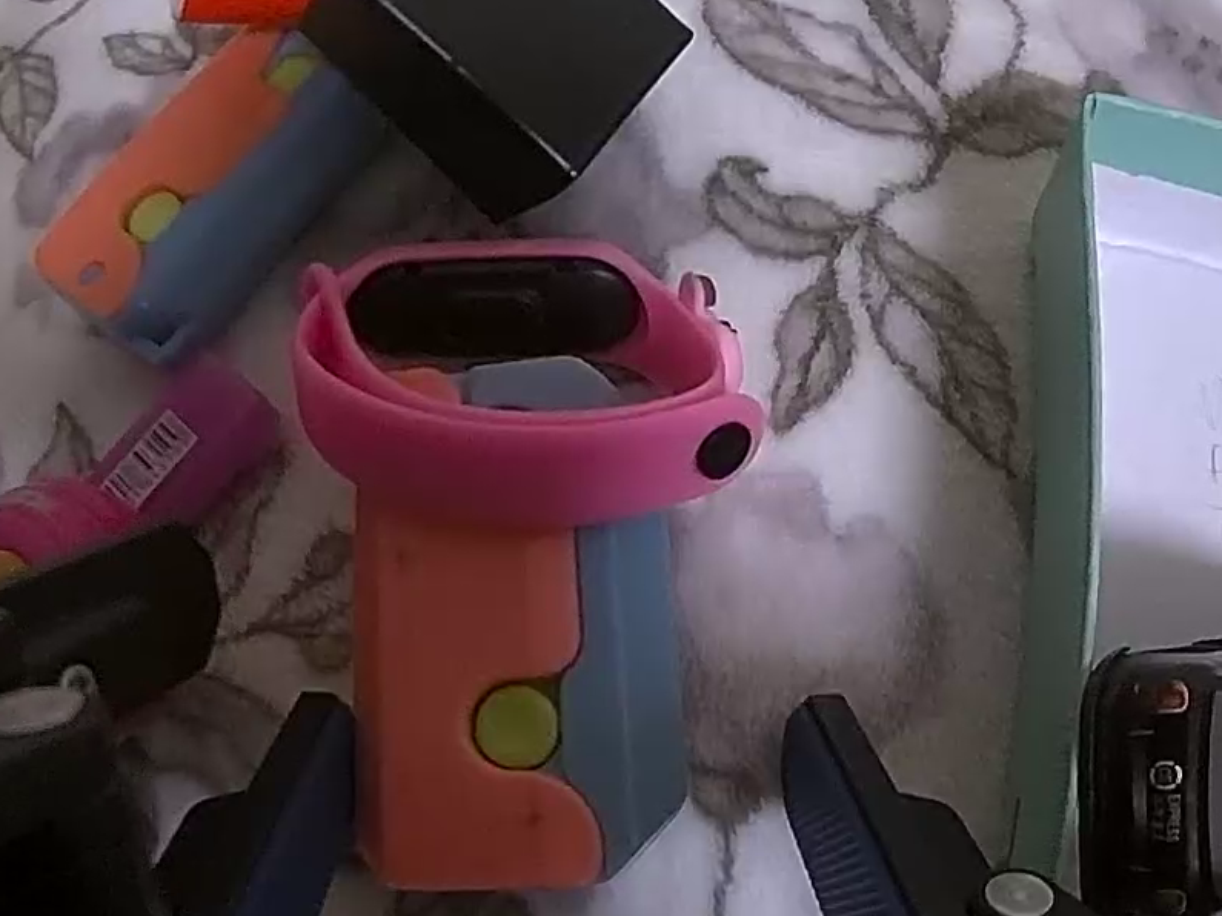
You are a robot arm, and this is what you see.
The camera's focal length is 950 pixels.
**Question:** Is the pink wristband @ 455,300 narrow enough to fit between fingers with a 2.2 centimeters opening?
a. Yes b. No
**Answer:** b. No

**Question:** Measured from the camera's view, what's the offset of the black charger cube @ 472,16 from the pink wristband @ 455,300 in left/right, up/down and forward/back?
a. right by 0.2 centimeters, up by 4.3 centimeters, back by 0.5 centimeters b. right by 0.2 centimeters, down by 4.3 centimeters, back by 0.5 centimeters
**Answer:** a. right by 0.2 centimeters, up by 4.3 centimeters, back by 0.5 centimeters

